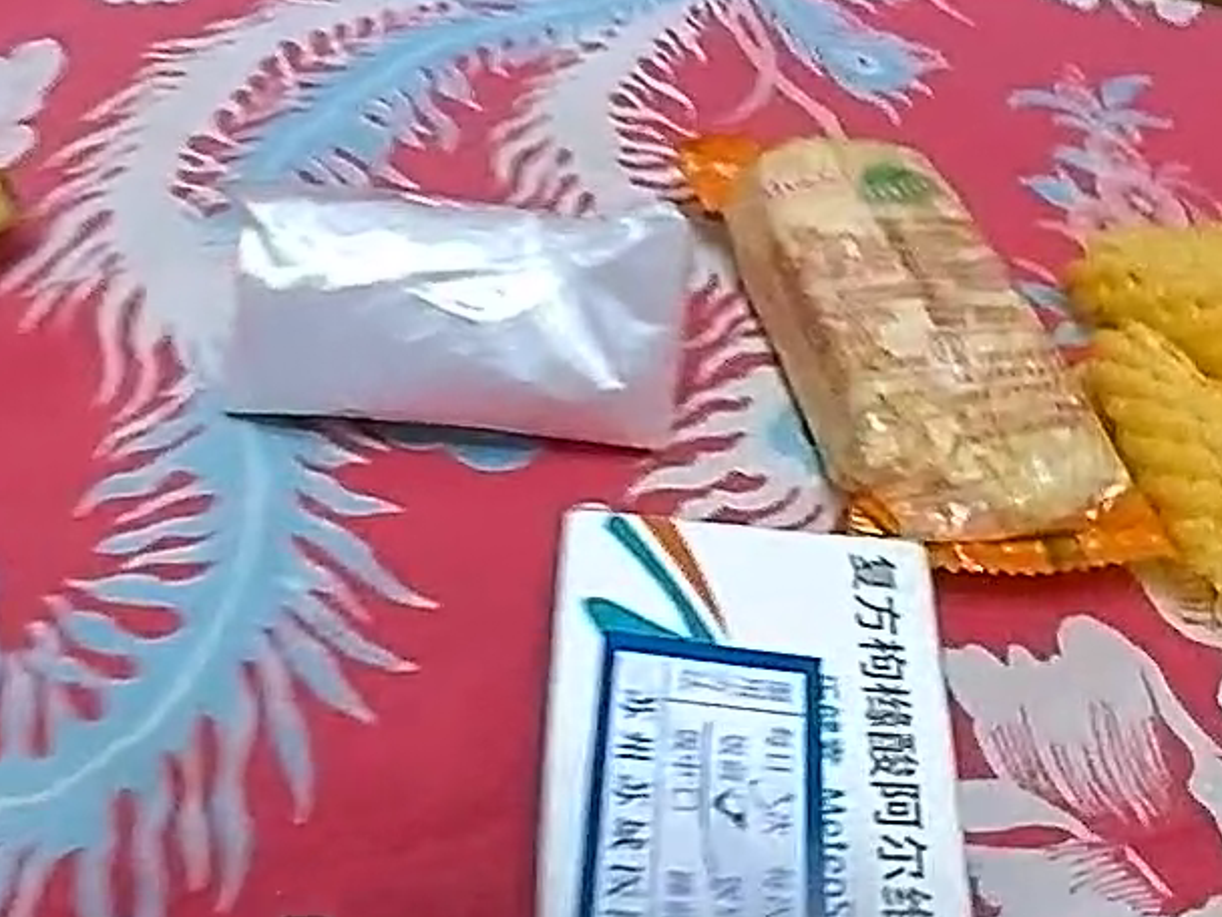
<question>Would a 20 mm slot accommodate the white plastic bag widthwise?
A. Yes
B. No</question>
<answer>B</answer>
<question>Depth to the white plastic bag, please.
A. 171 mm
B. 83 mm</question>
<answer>A</answer>
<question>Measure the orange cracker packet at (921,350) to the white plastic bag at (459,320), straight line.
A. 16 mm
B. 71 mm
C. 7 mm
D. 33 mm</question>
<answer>B</answer>
